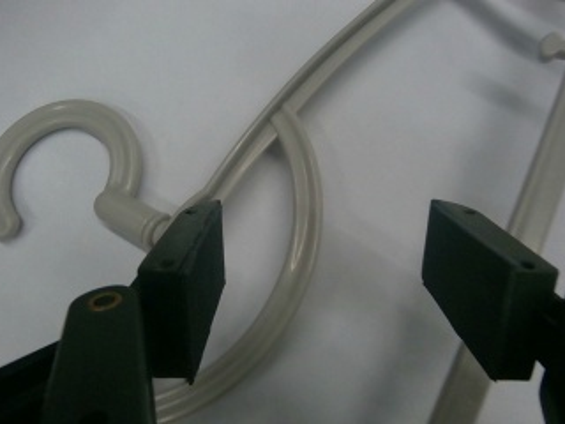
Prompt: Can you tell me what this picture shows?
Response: It shows a close view of a grey plastic clothes hanger lying on a plain pale surface, with the two dark jaws of an open gripper above it.

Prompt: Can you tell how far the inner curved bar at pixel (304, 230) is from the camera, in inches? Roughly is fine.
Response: 5 inches.

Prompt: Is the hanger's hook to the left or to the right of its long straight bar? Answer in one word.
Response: Left

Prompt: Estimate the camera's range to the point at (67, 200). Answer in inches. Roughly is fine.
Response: 6 inches.

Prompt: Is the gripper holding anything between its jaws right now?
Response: No, its jaws are open with nothing held between them.

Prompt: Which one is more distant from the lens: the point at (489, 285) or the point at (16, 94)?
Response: The point at (16, 94).

